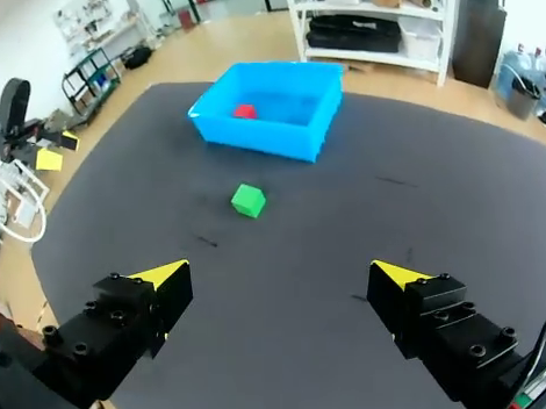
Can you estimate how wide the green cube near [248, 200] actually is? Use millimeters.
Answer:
roughly 40 mm
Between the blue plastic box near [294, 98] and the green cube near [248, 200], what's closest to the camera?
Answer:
the green cube
